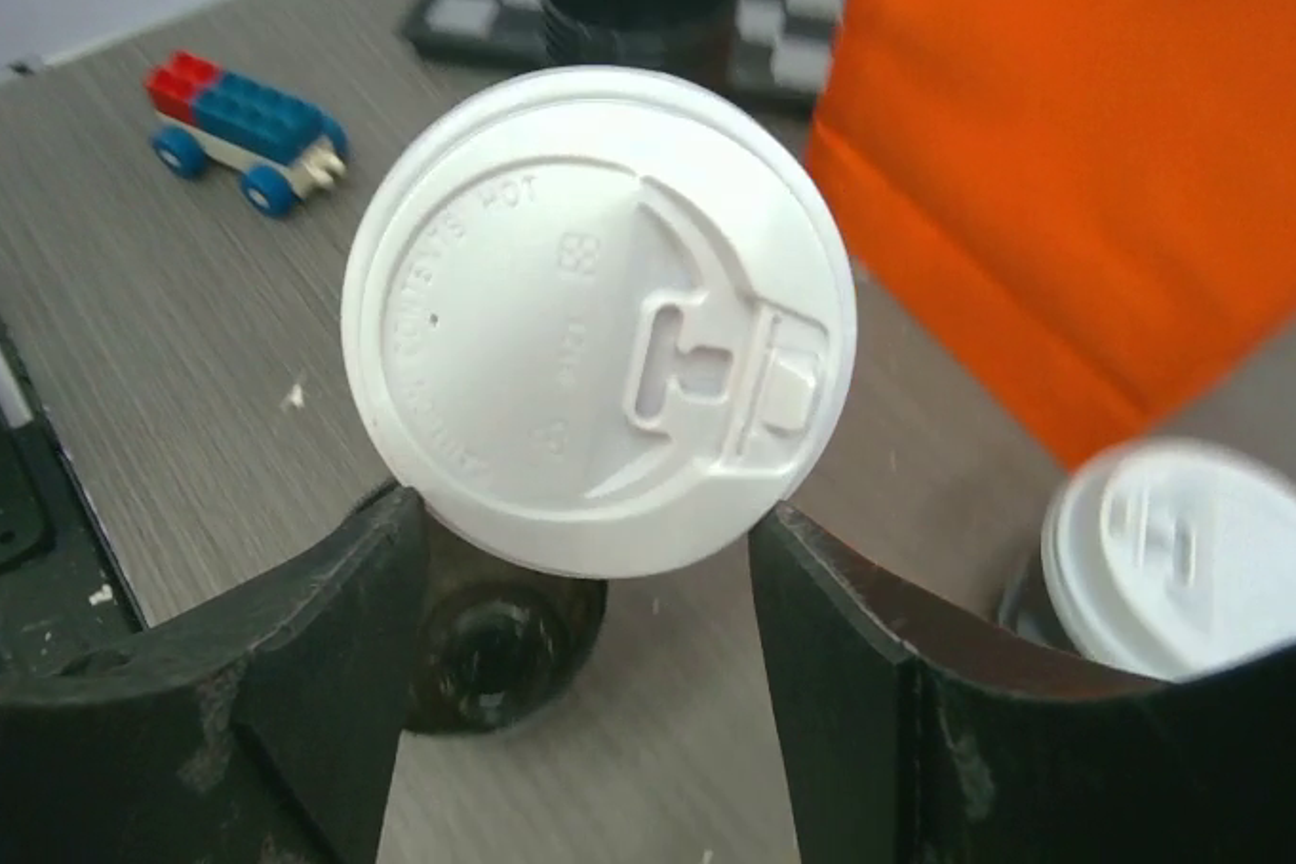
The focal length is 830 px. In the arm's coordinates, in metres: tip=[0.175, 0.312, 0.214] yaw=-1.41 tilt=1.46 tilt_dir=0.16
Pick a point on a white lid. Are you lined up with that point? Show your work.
White lid: at (600, 301)
Where the gripper would land if it went straight down: (588, 517)
Error right in the image ≈ 0.002 m
Error up in the image ≈ 0.016 m
Image right, in the arm's axes = (cos(yaw), sin(yaw)) = (cos(-1.41), sin(-1.41)) = (0.160, -0.987)
Image up, in the arm's axes = (-sin(yaw), cos(yaw)) = (0.987, 0.160)
Move = error right × image right + error up × image up = 0.002 × (0.160, -0.987) + 0.016 × (0.987, 0.160) = (0.016, 0.001) m
Goal = tip + move = (0.175, 0.312) + (0.016, 0.001) = (0.191, 0.313) m
Distance to move = √(0.016² + 0.001²) = 0.016 m
Lined up (within 0.02 m)? 0.016 < 0.02, so yes
